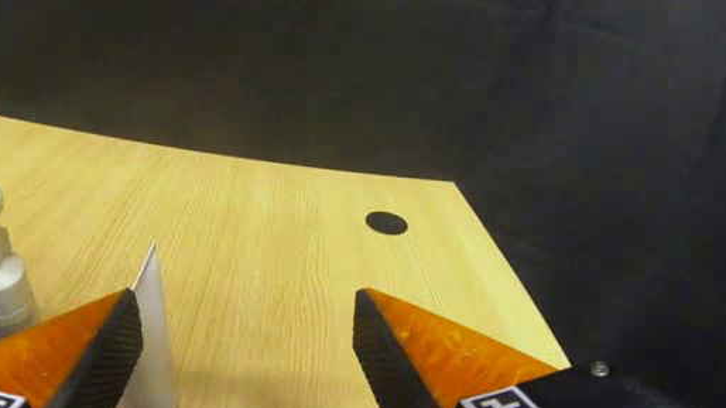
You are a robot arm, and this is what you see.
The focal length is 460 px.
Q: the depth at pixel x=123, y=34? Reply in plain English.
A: Seen from the camera, pixel x=123, y=34 lies at a depth of 45.1 centimetres.
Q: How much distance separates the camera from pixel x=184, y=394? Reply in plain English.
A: From the viewpoint of this photo, pixel x=184, y=394 is 27.5 centimetres away.
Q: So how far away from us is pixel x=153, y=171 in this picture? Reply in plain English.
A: From the viewpoint of this photo, pixel x=153, y=171 is 51.1 centimetres away.
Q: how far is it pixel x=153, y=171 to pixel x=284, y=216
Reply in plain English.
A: Measured point to point, pixel x=153, y=171 and pixel x=284, y=216 are 17.7 centimetres apart.
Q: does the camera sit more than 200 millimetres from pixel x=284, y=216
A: yes
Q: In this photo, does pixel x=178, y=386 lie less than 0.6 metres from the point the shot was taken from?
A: yes
